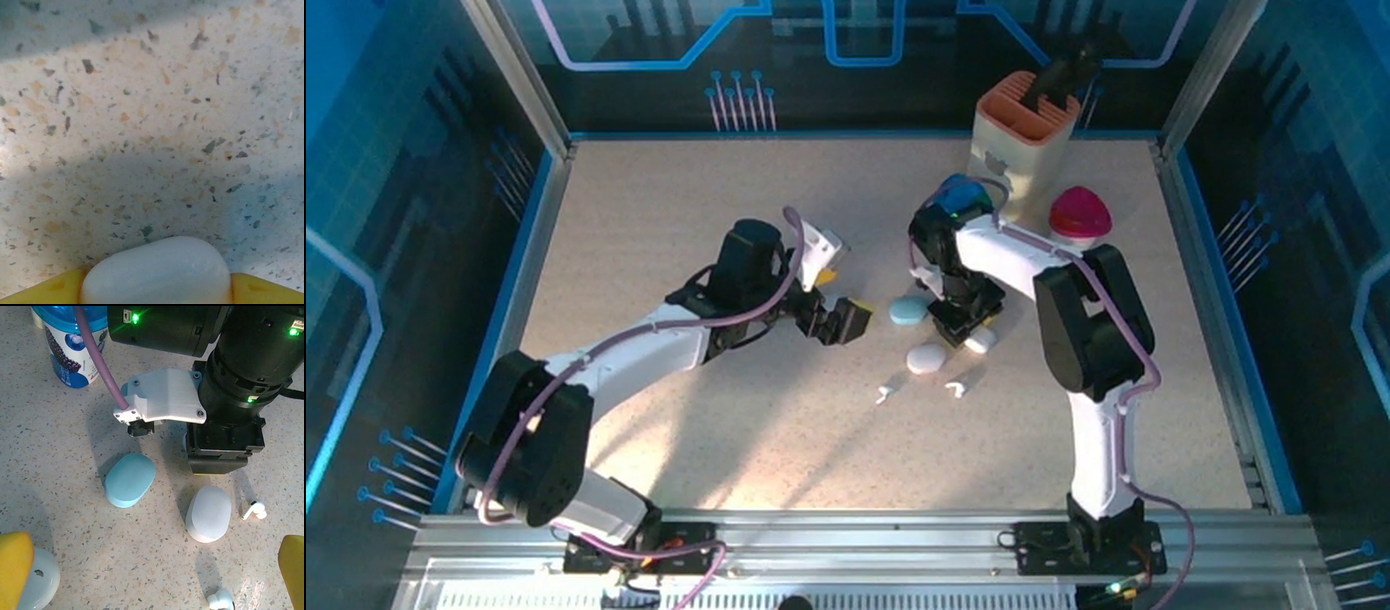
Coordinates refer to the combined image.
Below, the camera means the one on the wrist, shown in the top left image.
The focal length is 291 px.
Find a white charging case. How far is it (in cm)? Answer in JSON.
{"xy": [157, 288], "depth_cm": 7.7}
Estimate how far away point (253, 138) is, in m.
0.074
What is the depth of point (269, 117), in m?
0.071
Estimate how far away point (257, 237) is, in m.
0.096
